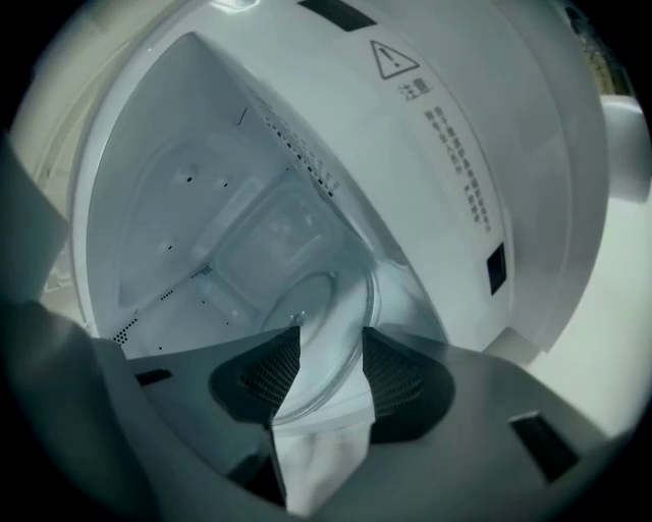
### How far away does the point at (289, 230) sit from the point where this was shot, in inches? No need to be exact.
12 in

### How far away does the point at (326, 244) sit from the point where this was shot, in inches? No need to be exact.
12 in

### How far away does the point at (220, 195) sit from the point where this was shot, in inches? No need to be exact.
7 in

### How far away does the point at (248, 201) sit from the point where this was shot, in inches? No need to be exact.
9 in

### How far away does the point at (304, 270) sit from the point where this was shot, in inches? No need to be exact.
12 in

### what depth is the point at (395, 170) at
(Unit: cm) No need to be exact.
3 cm

